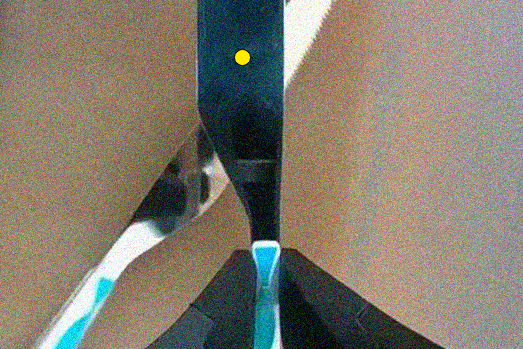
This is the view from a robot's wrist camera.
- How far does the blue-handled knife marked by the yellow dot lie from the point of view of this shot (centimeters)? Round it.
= 9
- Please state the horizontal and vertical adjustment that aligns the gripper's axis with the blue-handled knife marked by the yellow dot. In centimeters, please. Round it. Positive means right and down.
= -1, -5
